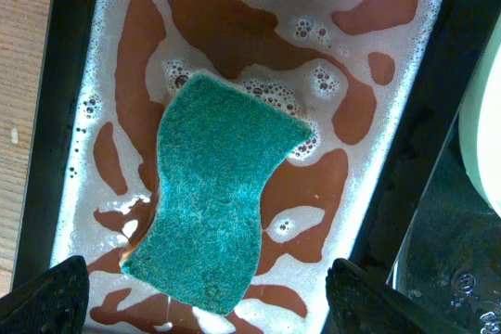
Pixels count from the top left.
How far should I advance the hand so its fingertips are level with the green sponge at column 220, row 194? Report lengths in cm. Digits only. 6.4
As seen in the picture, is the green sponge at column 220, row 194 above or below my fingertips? above
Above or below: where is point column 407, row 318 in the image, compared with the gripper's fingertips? below
